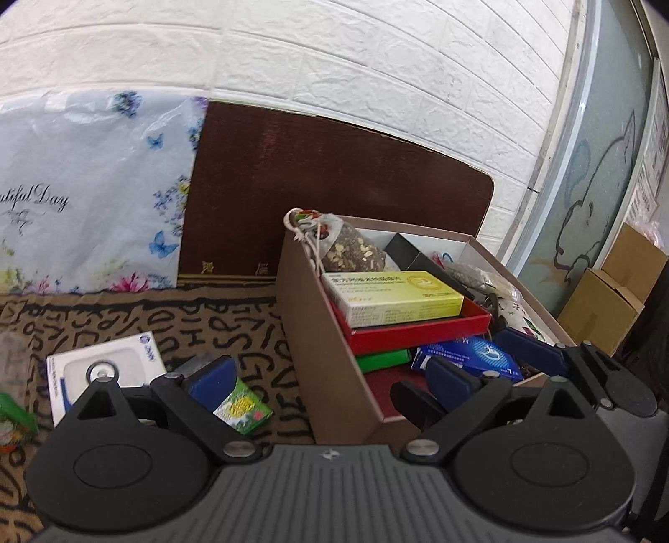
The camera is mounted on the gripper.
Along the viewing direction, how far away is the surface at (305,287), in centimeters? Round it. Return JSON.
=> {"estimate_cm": 28}
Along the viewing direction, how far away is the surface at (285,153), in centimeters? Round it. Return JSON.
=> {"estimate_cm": 34}
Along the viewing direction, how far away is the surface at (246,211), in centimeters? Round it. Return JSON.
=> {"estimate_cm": 36}
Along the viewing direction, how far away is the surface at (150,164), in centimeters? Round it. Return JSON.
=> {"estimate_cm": 28}
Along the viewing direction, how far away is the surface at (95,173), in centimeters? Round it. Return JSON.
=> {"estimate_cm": 25}
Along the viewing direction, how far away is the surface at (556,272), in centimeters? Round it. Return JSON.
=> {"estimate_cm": 88}
